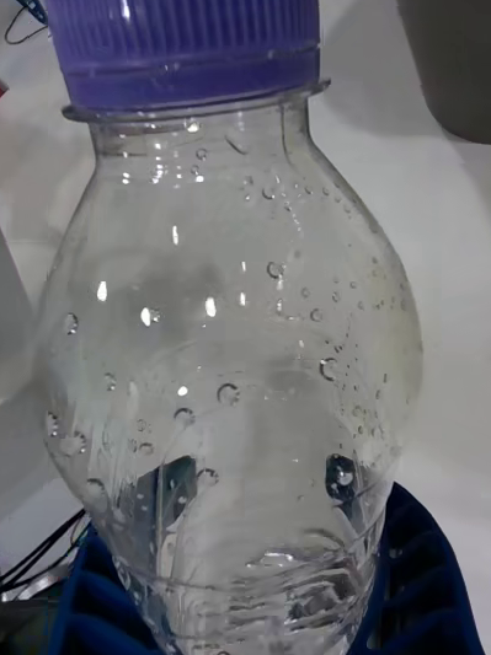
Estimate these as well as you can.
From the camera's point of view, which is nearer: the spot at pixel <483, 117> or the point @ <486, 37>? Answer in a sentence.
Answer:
It's the point @ <486, 37>.
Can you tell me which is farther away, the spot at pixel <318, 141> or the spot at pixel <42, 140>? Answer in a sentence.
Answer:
The spot at pixel <42, 140> lies farther out.
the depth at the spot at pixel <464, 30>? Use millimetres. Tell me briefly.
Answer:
291mm or so.
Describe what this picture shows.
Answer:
A close-up of a clear plastic bottle with droplets on it and a purple cap, between dark blue gripper fingers above a white surface.
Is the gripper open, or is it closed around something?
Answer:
The blue gripper fingers are on either side of the bottle and look partly open, with the bottle between them.
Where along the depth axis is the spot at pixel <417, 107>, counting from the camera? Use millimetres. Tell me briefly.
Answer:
Maybe 428mm.
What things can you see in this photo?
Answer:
There is a clear plastic bottle with a purple cap, dark blue ribbed gripper fingers, some dark wires, and part of a gray object on a white surface.
